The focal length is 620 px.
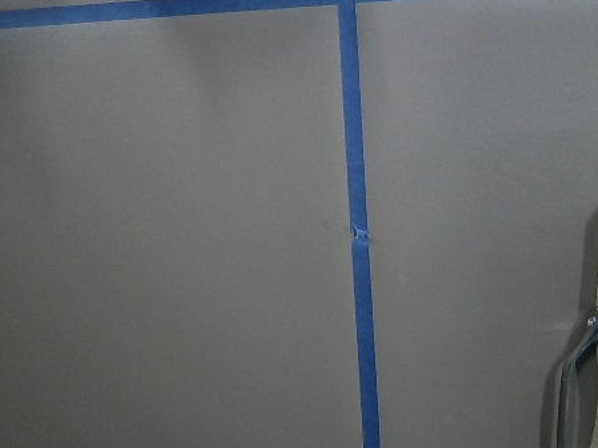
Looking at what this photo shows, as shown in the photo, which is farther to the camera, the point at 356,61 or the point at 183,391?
the point at 183,391

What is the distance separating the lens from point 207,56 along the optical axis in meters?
0.35

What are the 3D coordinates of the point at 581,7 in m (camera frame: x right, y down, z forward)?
(0.158, -0.122, 0.343)

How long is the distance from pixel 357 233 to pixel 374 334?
0.199 ft

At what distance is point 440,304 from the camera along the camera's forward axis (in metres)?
0.36

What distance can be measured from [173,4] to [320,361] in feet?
0.74

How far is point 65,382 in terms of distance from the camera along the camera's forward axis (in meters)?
0.37

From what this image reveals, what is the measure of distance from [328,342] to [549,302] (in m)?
0.13

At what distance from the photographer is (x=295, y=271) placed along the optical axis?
1.192ft

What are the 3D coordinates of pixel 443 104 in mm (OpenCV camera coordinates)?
(82, -69, 351)

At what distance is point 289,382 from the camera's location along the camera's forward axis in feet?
1.21

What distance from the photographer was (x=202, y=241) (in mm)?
363

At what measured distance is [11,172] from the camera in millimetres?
362

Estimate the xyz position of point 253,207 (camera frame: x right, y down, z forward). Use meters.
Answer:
(-0.026, -0.010, 0.360)

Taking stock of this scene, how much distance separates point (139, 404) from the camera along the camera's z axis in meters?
0.37

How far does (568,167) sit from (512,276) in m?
0.07

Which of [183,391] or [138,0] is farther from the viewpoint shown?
[183,391]

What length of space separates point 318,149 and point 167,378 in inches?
6.45

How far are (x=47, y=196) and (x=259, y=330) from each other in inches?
5.84

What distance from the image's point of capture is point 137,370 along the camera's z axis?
14.64 inches
